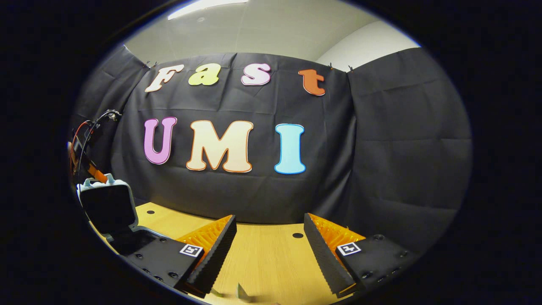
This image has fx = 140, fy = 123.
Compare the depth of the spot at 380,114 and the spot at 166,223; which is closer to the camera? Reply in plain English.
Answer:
Looking at the spot at 380,114 and the spot at 166,223, the camera sits closer to the spot at 166,223.
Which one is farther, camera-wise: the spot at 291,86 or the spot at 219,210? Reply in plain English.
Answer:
From the camera's viewpoint, the farther of the spot at 291,86 and the spot at 219,210 is the spot at 291,86.
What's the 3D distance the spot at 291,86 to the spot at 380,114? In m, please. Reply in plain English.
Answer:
Taking depth into account, the spot at 291,86 and the spot at 380,114 are 0.653 m apart.
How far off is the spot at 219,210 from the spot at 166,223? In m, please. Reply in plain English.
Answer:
The 3D distance between the spot at 166,223 and the spot at 219,210 comes to 0.328 m.
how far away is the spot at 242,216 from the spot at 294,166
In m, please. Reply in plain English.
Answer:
The direct distance between the spot at 294,166 and the spot at 242,216 works out to 0.434 m.
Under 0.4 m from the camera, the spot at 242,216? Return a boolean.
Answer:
false
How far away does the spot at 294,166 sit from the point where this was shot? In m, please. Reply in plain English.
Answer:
The spot at 294,166 has a depth from the camera of 0.744 m.
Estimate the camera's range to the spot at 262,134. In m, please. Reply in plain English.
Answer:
The z-distance from the camera to the spot at 262,134 is 0.736 m.
